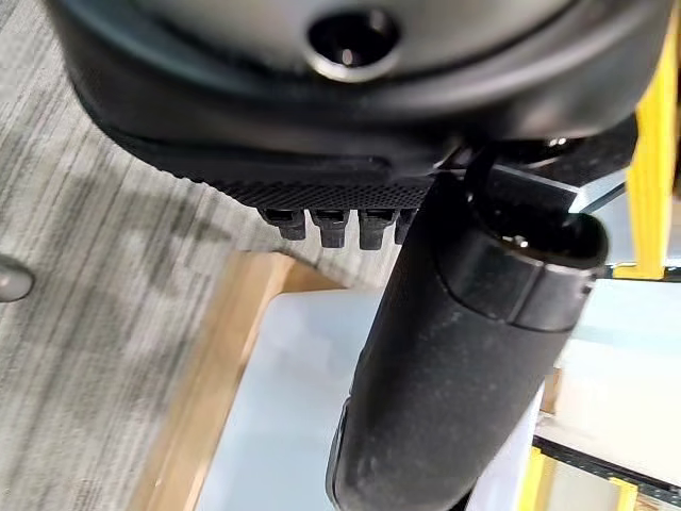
Question: How much distance lies between the spot at <18, 234> and the spot at <447, 491>, point to point?
A. 7.3 centimetres
B. 56.7 centimetres
C. 28.6 centimetres
D. 14.4 centimetres
Answer: B

Question: Please tell me the depth of the spot at <298, 298> as seen from the camera.
A. 112.2 centimetres
B. 48.5 centimetres
C. 73.7 centimetres
Answer: B

Question: Report the depth value at the spot at <354, 385>.
A. 9.9 centimetres
B. 37.3 centimetres
C. 5.1 centimetres
D. 19.2 centimetres
Answer: A

Question: Depth order question: does the spot at <447, 491> come after the spot at <204, 236> going away from the camera?
A. No
B. Yes
Answer: A

Question: The spot at <18, 234> is how far from the camera?
A. 380.6 centimetres
B. 180.5 centimetres
C. 85.6 centimetres
D. 40.6 centimetres
Answer: D

Question: What's the as-the-crow-flies distance from the spot at <354, 385> to the spot at <204, 236>?
A. 119.4 centimetres
B. 53.8 centimetres
C. 80.1 centimetres
D. 178.0 centimetres
Answer: B

Question: Range to the spot at <588, 19>?
A. 4.0 centimetres
B. 2.5 centimetres
C. 1.5 centimetres
D. 6.6 centimetres
Answer: A

Question: Work out how far the spot at <298, 298> is from the spot at <588, 19>.
A. 21.5 centimetres
B. 46.6 centimetres
Answer: B

